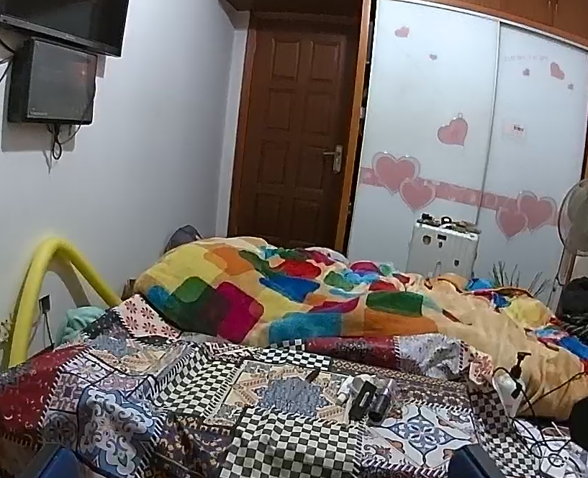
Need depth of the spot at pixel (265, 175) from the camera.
About 3380 mm.
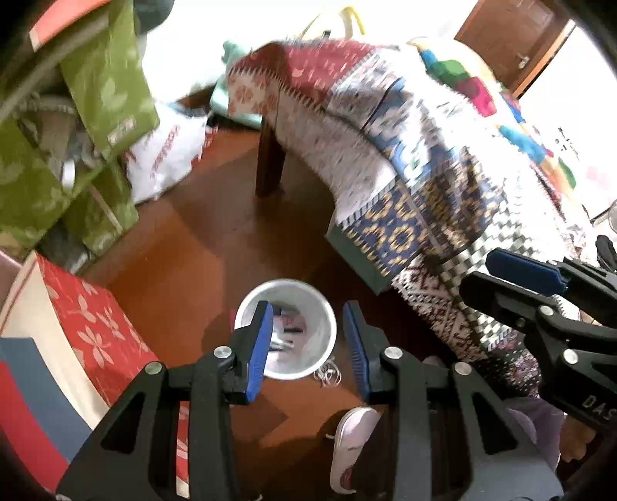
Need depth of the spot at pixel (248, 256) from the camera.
About 636 mm.
